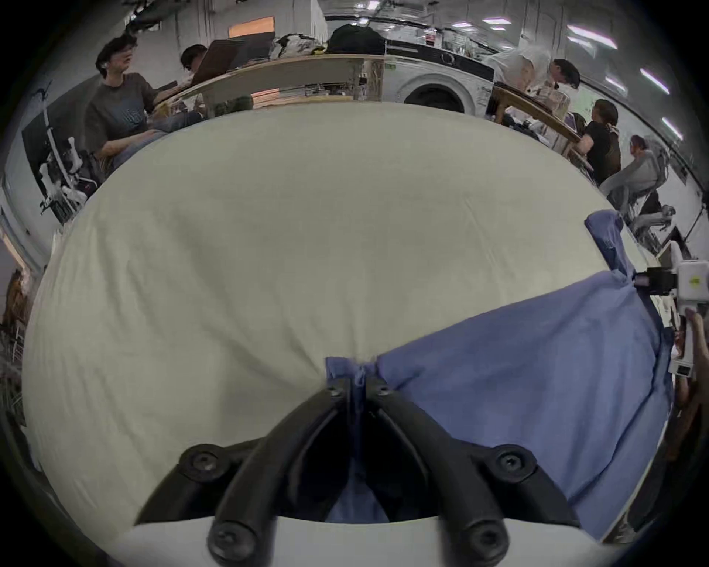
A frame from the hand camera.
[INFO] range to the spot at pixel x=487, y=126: 19.7 inches
